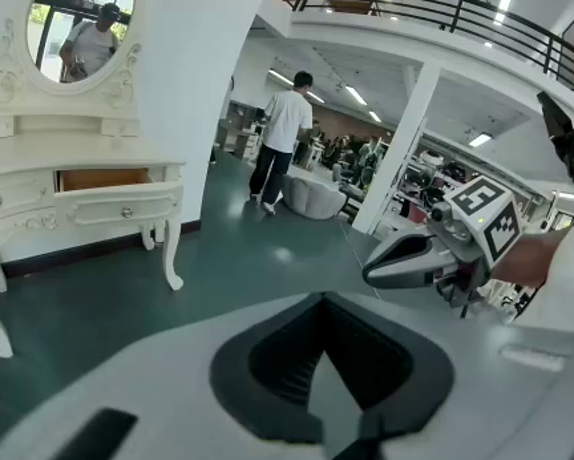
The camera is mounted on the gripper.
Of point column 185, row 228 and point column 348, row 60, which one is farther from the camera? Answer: point column 348, row 60
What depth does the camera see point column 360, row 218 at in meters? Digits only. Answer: 2.61
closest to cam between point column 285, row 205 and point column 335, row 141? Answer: point column 285, row 205
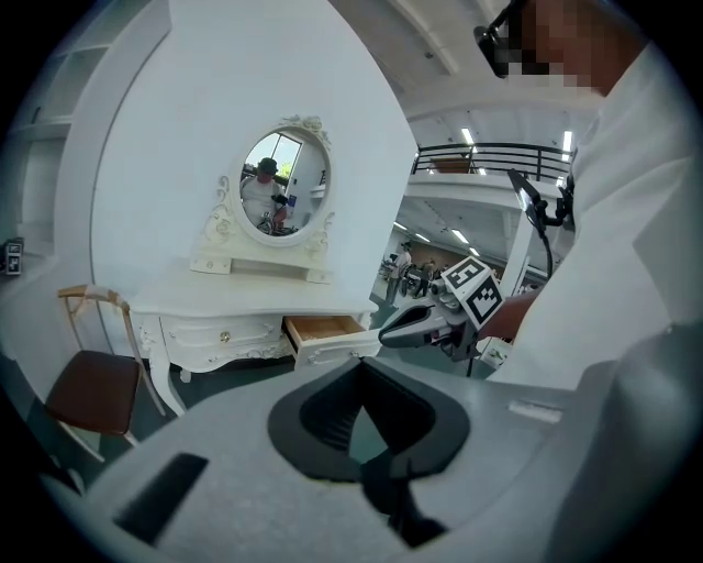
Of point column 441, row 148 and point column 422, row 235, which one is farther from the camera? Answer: point column 422, row 235
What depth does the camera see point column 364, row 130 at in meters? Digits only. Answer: 0.85
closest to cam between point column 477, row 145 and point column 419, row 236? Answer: point column 477, row 145
